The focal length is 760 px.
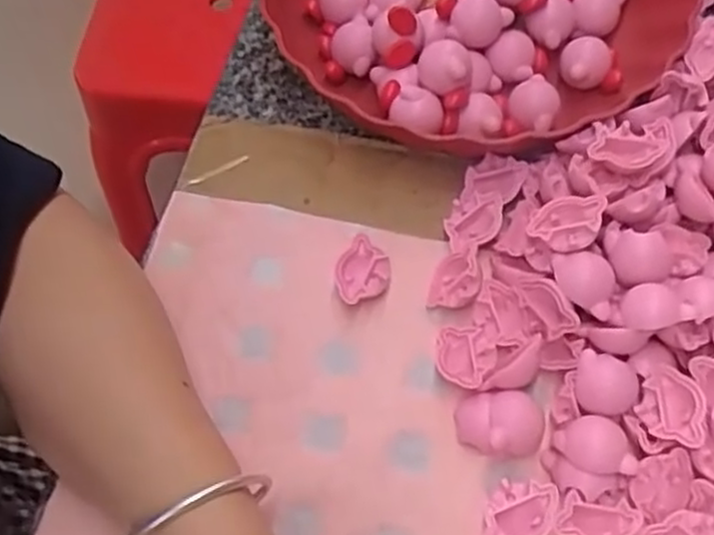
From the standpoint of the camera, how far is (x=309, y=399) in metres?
0.365

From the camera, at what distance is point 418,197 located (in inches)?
16.10

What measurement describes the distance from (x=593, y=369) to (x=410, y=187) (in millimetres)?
139

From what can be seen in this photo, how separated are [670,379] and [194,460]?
0.210 meters

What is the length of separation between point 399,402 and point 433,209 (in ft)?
0.349

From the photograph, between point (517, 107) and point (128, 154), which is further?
point (128, 154)

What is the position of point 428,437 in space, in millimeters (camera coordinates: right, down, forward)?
(34, 80, 354)

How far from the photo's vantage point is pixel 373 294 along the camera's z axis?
0.378 metres

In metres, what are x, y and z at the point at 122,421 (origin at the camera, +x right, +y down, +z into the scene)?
(-0.092, 0.061, 0.299)

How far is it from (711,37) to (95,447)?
1.190 ft

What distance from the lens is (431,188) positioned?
0.410m

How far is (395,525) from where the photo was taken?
1.105 feet

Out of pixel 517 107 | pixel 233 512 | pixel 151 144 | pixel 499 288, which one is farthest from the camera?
pixel 151 144

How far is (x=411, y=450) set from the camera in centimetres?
35.1

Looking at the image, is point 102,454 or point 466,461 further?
point 466,461

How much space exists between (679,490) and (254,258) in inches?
8.98

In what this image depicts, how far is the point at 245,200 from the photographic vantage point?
41.2 cm

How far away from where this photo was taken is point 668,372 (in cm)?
33.9

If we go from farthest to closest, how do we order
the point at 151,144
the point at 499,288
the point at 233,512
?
1. the point at 151,144
2. the point at 499,288
3. the point at 233,512

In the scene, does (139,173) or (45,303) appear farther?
(139,173)

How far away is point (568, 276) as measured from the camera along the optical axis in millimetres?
344

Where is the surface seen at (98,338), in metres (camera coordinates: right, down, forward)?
(-0.108, 0.030, 0.318)

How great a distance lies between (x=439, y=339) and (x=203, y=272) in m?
0.125
